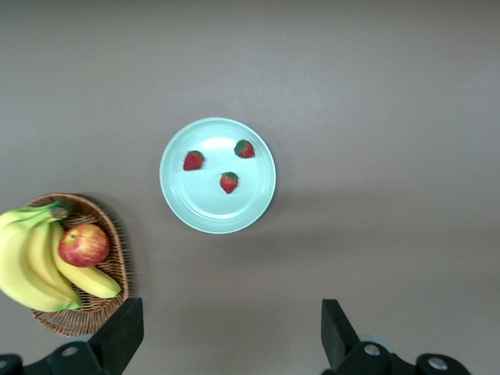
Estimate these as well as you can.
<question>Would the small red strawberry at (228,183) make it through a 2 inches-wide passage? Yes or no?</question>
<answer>yes</answer>
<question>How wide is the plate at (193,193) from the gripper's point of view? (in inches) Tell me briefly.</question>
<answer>7.8 inches</answer>
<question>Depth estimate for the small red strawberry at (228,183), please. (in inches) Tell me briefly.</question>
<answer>Close to 20.0 inches.</answer>
